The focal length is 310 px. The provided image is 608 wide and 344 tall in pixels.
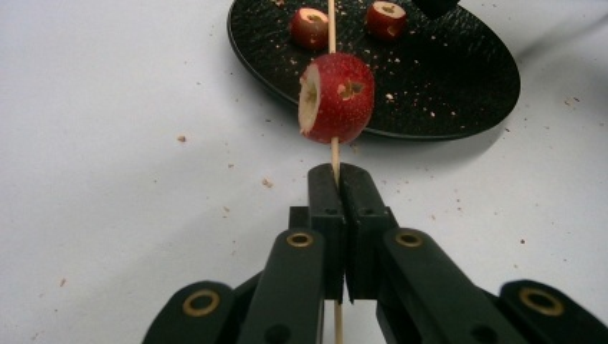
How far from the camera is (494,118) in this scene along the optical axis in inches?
7.31

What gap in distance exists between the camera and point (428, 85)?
216 millimetres

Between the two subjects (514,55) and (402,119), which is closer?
(402,119)

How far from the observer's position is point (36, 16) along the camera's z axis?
217mm

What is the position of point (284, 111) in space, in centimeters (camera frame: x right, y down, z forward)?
(-1.2, -3.8, 19.5)

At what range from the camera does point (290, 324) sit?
4.8 centimetres

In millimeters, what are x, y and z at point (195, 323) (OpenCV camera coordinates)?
(-18, 25, 52)

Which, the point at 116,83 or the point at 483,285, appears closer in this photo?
the point at 483,285

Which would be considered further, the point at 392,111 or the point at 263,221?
the point at 392,111

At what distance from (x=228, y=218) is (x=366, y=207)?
0.285 feet

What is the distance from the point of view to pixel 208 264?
0.134 metres

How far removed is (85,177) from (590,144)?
316 mm

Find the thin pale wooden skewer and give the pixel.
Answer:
(331,22)

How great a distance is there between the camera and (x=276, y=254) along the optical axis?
0.215 feet

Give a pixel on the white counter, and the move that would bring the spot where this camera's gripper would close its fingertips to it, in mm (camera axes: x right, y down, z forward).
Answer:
(108, 144), offset (-113, -22, 49)

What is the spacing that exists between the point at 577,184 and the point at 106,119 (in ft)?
0.930

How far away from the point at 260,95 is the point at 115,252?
0.120m

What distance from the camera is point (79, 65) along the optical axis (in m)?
0.195

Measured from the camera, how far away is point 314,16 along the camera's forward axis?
216mm
